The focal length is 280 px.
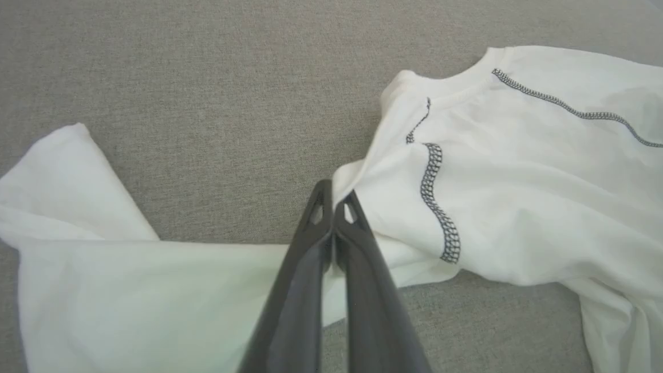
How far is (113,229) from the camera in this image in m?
0.14

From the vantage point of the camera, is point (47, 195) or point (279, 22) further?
point (279, 22)

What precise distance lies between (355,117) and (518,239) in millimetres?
128

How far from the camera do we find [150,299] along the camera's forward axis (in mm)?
134

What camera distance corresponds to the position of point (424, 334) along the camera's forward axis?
0.17m

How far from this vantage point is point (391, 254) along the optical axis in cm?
14.3

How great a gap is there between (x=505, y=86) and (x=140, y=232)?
0.29 metres

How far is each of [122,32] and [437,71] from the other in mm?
254

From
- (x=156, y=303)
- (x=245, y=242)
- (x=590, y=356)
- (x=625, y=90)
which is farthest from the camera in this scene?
(x=625, y=90)

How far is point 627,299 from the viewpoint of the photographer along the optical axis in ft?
0.58

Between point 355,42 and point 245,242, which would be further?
point 355,42

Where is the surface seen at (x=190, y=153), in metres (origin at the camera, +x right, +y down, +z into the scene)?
(-0.088, -0.021, 0.170)

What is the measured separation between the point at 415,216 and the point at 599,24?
1.373 ft

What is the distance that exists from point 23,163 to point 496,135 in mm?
300

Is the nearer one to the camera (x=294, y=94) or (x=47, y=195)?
(x=47, y=195)

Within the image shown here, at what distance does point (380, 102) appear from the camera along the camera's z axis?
212 millimetres

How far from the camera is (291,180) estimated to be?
6.95 inches

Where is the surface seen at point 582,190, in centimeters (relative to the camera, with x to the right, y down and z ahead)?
(17.2, 0.3, 19.2)

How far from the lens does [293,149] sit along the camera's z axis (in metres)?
0.18

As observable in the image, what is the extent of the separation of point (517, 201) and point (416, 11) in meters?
0.21

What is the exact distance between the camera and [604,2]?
1.229ft

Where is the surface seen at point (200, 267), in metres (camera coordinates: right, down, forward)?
(-0.067, 0.041, 0.142)

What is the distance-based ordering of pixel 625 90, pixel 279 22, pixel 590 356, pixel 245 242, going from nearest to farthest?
pixel 245 242 < pixel 590 356 < pixel 279 22 < pixel 625 90
